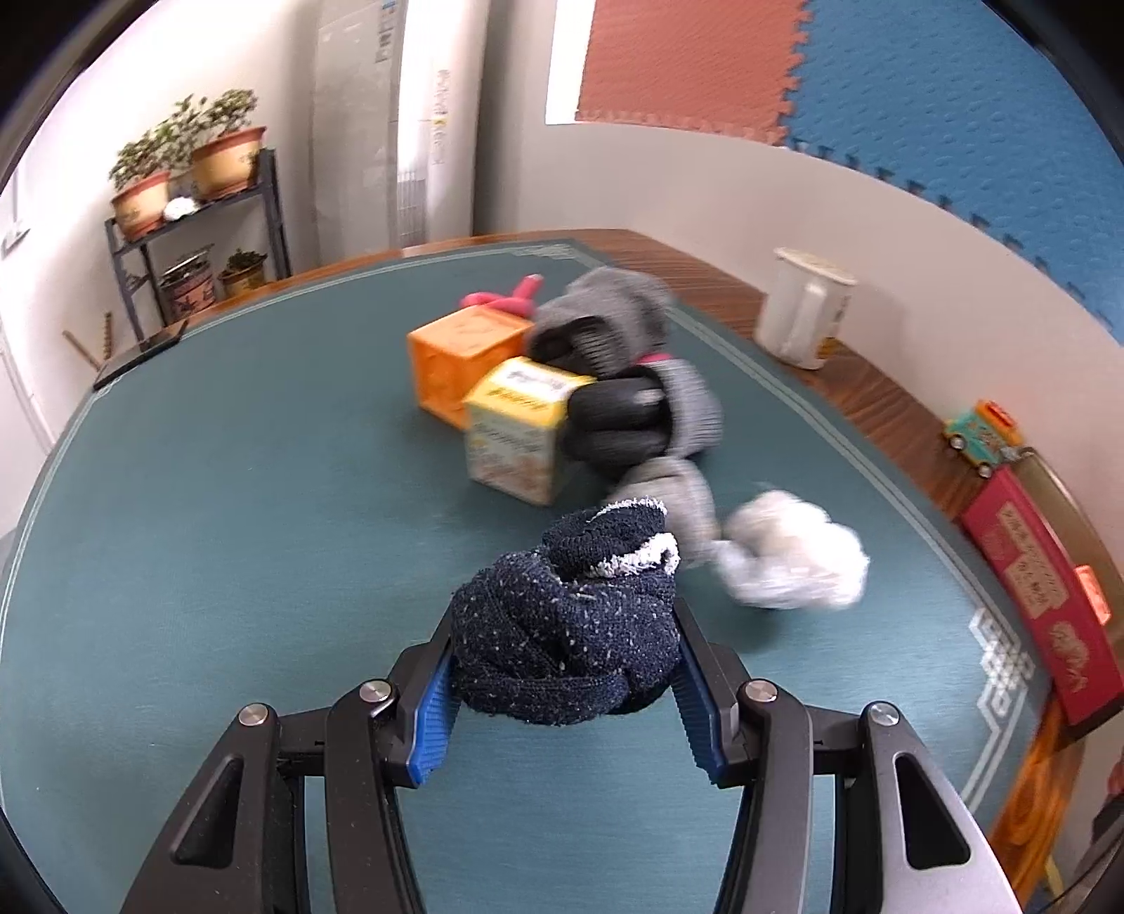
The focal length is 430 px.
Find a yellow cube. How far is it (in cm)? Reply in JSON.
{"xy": [519, 429], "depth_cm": 18.9}
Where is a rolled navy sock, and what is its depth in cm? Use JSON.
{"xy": [569, 632], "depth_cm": 7.9}
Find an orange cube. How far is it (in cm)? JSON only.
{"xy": [456, 351], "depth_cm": 22.1}
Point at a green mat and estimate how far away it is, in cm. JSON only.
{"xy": [211, 528], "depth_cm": 18.9}
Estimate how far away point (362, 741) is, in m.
0.06
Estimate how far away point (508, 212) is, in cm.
114.9
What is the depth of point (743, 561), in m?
0.17
